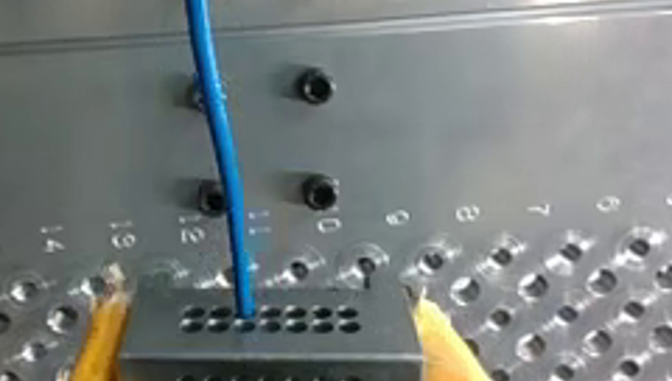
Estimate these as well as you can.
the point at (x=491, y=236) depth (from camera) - 25.1 centimetres
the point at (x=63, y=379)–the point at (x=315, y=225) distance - 9.1 centimetres
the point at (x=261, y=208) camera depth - 24.1 centimetres
